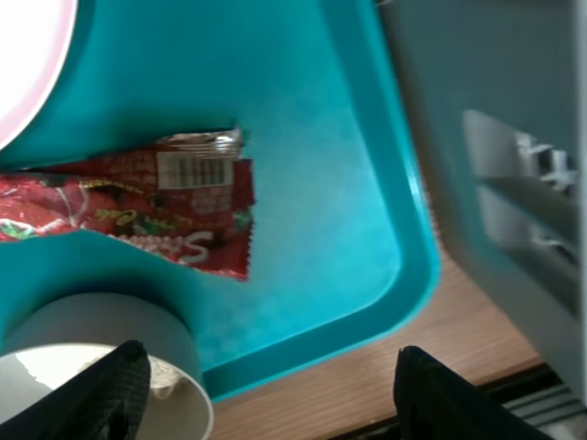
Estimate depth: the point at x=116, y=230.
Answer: 14.6 cm
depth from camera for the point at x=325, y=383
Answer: 28.7 cm
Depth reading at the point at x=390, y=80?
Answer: 15.8 cm
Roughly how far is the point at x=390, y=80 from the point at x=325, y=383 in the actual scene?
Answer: 21.7 cm
